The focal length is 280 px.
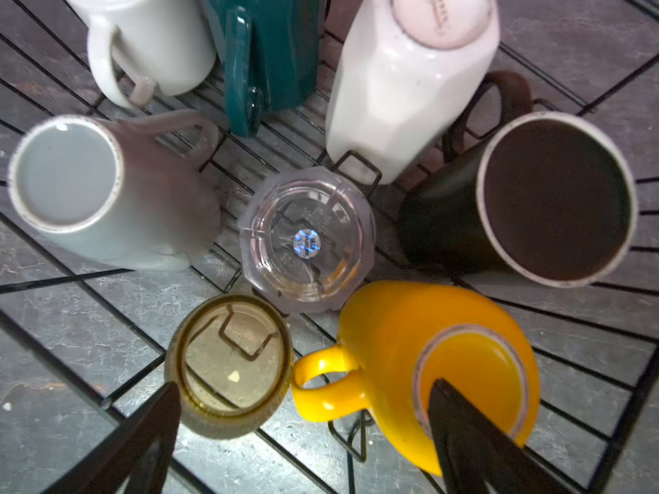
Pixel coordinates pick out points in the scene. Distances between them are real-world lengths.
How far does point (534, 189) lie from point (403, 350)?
96 millimetres

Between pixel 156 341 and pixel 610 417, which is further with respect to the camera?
pixel 610 417

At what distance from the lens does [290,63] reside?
179 millimetres

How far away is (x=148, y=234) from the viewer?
0.137 meters

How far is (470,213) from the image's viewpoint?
14.4cm

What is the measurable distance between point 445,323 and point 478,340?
0.015m

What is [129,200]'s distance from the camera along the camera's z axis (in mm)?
119

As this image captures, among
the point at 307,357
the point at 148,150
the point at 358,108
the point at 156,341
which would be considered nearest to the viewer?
the point at 148,150

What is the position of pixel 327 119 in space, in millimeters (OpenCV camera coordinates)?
(-2, -91, 210)

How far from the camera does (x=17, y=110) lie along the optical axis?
22.9 cm

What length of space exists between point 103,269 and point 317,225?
0.713 ft

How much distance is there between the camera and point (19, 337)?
113 mm

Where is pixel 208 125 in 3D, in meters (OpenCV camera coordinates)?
(-0.086, -0.080, 0.185)

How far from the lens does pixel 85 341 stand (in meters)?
0.219

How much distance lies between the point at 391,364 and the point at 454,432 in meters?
0.047

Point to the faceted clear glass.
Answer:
[306,239]

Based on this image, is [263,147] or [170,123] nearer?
[170,123]

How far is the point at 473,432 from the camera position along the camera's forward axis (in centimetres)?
7.1
